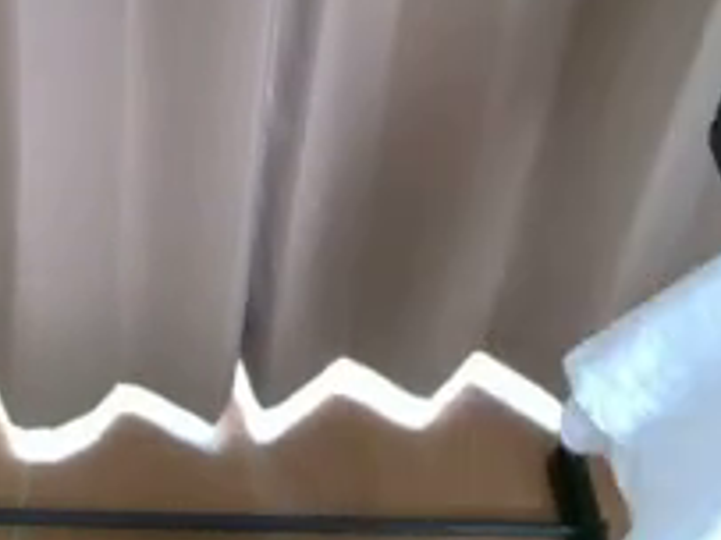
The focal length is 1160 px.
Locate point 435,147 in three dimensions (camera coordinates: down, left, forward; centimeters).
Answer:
(-13.1, -7.6, 124.0)

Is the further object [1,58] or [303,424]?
[303,424]

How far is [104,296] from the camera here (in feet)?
4.456

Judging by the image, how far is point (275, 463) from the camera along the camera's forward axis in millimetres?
1486

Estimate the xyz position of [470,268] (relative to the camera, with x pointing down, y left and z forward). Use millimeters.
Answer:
(-5, -124, 1389)

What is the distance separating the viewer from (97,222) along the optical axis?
4.156ft

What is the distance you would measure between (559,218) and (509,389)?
1.008 ft

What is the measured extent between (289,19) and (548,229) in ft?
1.511

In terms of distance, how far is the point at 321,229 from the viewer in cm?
129.7

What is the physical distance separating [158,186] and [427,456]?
0.526 meters

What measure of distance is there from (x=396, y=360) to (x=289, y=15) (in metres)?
0.556

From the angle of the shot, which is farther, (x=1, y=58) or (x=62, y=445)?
(x=62, y=445)

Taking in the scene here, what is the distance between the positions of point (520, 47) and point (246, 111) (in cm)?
27.3

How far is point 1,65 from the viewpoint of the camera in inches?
42.30

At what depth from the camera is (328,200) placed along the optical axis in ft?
4.180

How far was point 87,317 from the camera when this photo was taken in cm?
136.9

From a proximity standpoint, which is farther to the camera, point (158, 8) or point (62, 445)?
point (62, 445)

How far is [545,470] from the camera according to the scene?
60.50 inches

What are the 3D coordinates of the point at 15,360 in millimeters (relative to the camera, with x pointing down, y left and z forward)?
(108, 410, 1367)

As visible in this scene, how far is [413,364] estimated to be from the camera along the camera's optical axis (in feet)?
4.891

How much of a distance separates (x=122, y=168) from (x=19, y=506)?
0.446m
